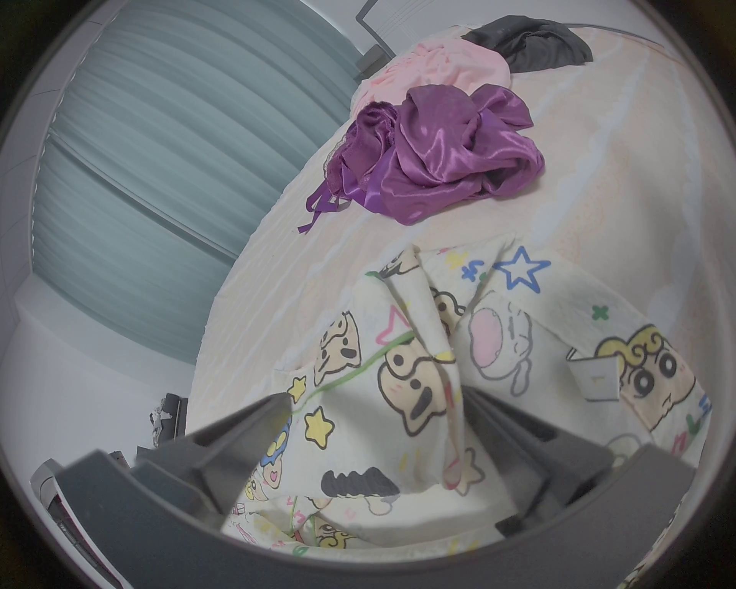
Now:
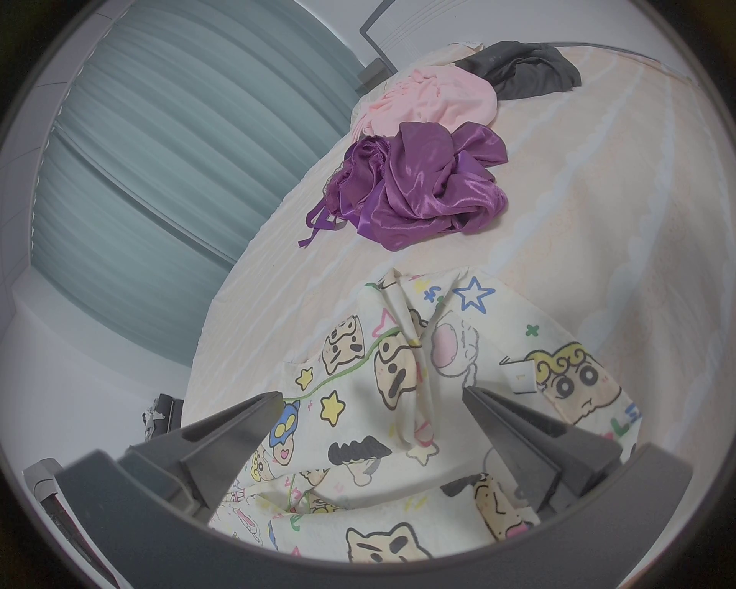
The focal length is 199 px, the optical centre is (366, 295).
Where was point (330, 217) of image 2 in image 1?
[332, 199]
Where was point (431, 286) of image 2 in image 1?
[471, 260]
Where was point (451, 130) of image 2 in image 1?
[468, 92]
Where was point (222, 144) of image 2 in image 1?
[219, 139]
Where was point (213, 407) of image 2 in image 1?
[214, 408]
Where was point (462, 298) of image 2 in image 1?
[506, 274]
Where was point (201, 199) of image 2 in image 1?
[201, 196]
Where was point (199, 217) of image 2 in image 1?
[199, 214]
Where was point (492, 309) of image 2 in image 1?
[547, 287]
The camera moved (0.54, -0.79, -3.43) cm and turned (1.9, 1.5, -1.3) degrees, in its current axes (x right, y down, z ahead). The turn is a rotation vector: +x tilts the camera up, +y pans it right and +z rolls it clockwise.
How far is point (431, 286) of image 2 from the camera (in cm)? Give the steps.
In image 1: (471, 260)
Lens distortion: too large to triangulate
Estimated depth: about 13.0 cm
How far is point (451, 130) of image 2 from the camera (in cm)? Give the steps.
In image 1: (468, 92)
Lens distortion: too large to triangulate
Estimated depth: about 18.7 cm
